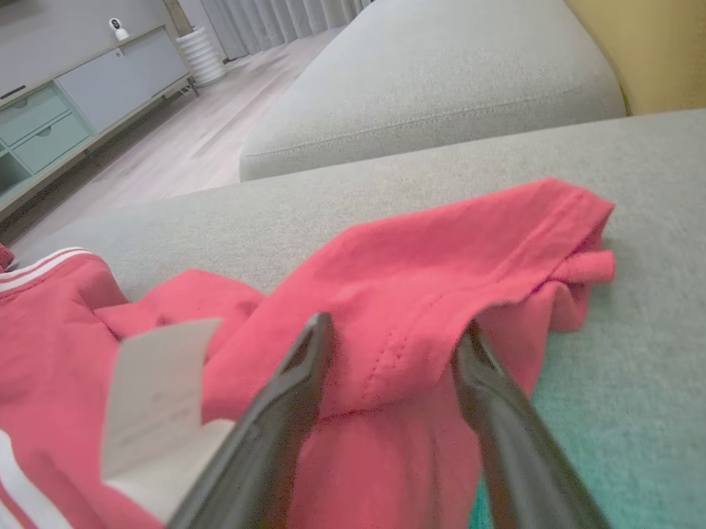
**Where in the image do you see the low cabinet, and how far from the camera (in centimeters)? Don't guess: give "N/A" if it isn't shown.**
column 24, row 125, 191 centimeters

